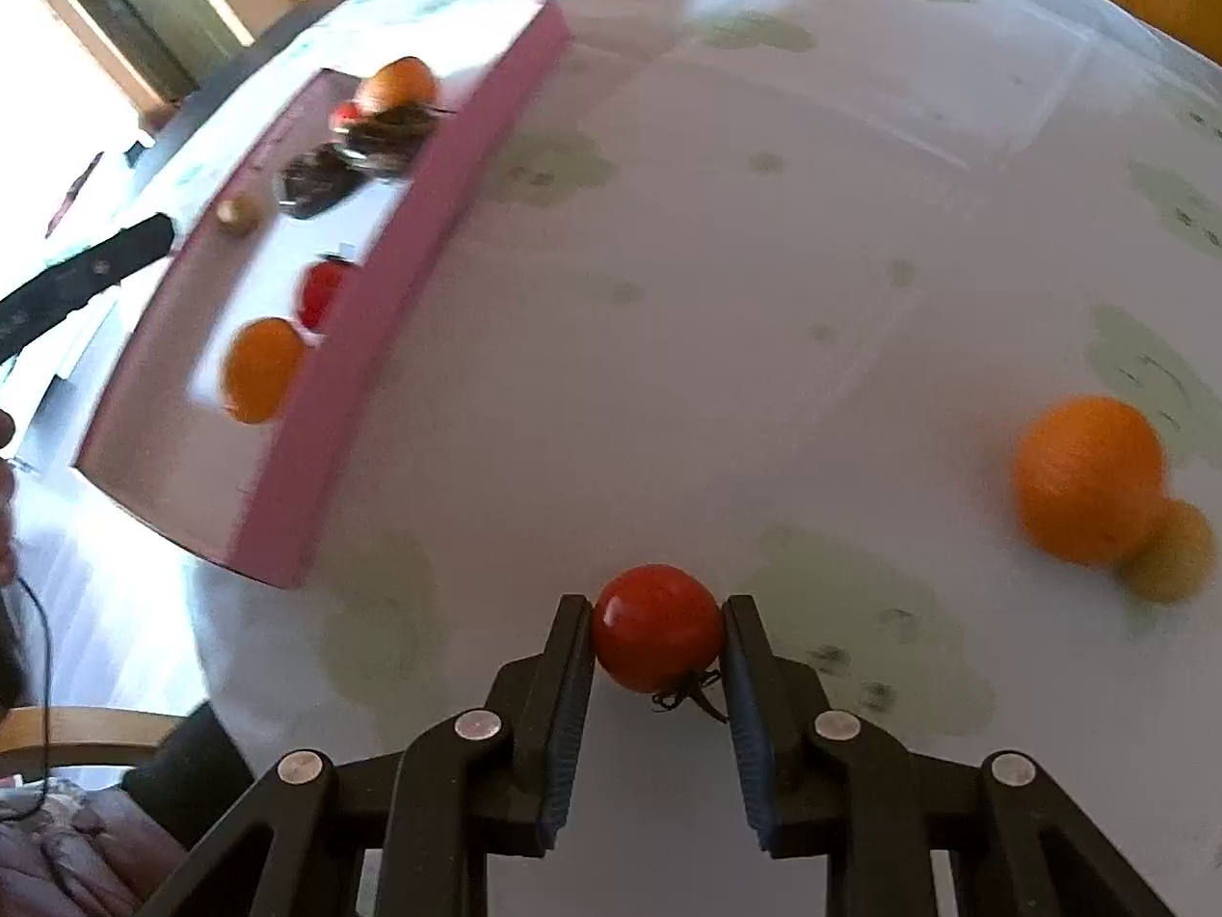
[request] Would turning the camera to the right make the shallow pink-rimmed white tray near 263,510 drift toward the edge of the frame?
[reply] Yes.
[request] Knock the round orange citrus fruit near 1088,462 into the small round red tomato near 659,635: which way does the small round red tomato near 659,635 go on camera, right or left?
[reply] Left.
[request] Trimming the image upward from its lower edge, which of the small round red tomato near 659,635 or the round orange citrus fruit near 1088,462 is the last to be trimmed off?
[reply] The round orange citrus fruit.
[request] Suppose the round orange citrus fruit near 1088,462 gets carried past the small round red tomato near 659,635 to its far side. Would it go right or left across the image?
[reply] Left.
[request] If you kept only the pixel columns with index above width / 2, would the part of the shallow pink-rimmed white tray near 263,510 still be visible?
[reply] No.
